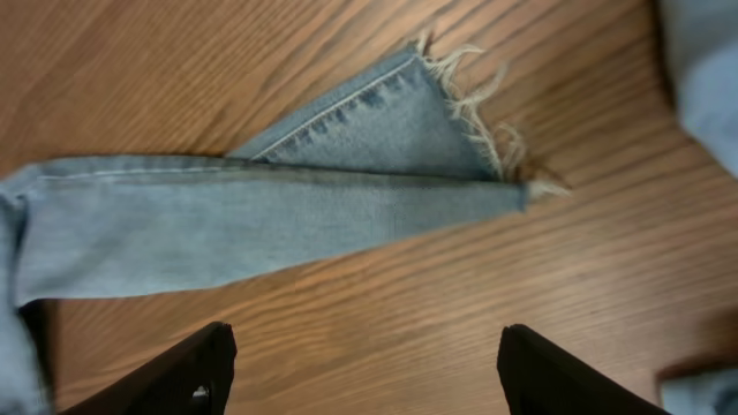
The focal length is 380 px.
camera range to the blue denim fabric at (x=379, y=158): 218 millimeters
